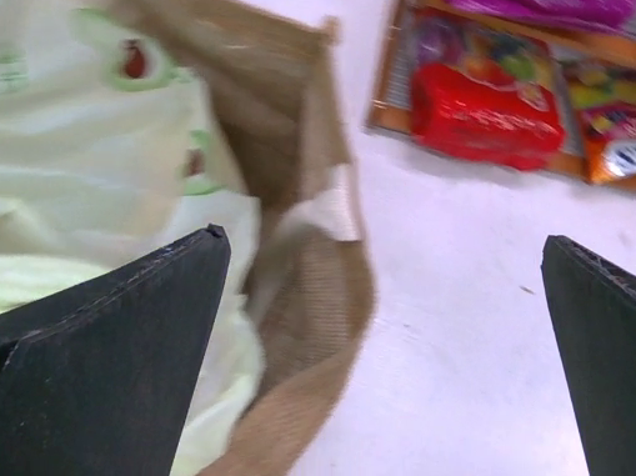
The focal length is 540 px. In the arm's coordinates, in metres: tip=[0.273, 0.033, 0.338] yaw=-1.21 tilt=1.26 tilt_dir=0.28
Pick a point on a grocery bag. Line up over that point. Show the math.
Grocery bag: pixel (36, 164)
Where the gripper would land: (323, 307)
Error right in the image ≈ -0.134 m
Error up in the image ≈ 0.055 m
Image right, in the arm's axes = (cos(yaw), sin(yaw)) = (cos(-1.21), sin(-1.21)) = (0.353, -0.936)
Image up, in the arm's axes = (-sin(yaw), cos(yaw)) = (0.936, 0.353)
Move = error right × image right + error up × image up = -0.134 × (0.353, -0.936) + 0.055 × (0.936, 0.353) = (0.004, 0.145) m
Target = tip + move = (0.273, 0.033) + (0.004, 0.145) = (0.277, 0.178) m
Length of the move = √(0.004² + 0.145²) = 0.145 m
Lined up already (within 0.02 m)? 0.145 ≥ 0.02, so no
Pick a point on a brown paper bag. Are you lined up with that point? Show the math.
Brown paper bag: pixel (299, 114)
Where the gripper would land: (323, 307)
Error right in the image ≈ -0.020 m
Error up in the image ≈ 0.103 m
Image right, in the arm's axes = (cos(yaw), sin(yaw)) = (cos(-1.21), sin(-1.21)) = (0.353, -0.936)
Image up, in the arm's axes = (-sin(yaw), cos(yaw)) = (0.936, 0.353)
Move = error right × image right + error up × image up = -0.020 × (0.353, -0.936) + 0.103 × (0.936, 0.353) = (0.089, 0.055) m
Target = tip + move = (0.273, 0.033) + (0.089, 0.055) = (0.362, 0.088) m
Length of the move = √(0.089² + 0.055²) = 0.105 m
Lined up (within 0.02 m)? 0.105 ≥ 0.02, so no
